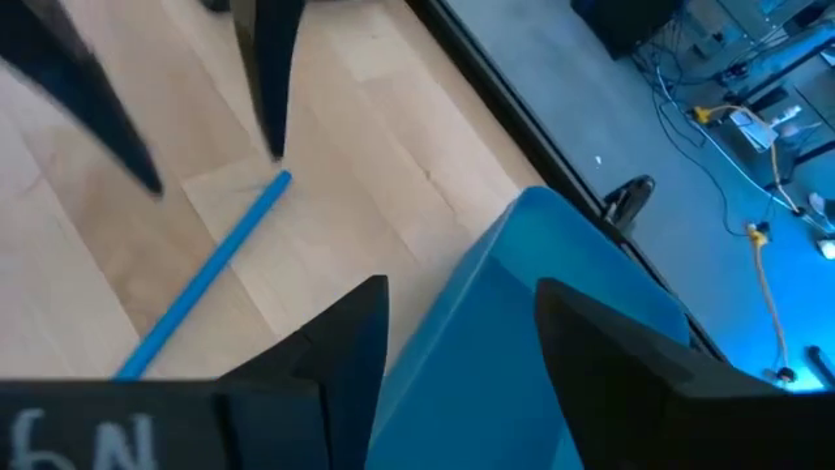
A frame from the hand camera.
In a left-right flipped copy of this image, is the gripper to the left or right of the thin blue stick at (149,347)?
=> left
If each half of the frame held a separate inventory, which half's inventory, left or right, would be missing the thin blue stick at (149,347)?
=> right
